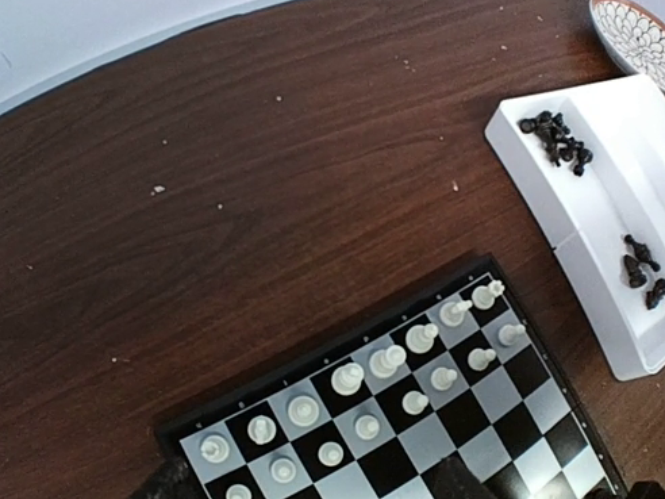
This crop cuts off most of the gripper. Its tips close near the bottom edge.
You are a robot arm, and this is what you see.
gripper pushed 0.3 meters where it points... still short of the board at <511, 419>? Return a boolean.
False

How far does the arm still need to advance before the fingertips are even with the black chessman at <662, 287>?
0.235 meters

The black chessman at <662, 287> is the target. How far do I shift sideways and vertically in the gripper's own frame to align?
Right by 0.331 meters, then down by 0.088 meters

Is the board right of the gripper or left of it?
Right

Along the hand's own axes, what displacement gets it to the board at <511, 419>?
Right by 0.142 meters, then down by 0.144 meters, then forward by 0.150 meters

